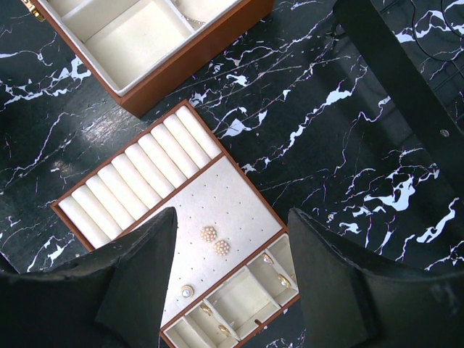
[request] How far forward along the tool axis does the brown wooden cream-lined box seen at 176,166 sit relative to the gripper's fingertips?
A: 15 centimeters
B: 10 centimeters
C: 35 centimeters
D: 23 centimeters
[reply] B
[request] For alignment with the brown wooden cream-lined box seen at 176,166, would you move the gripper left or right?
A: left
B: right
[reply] A
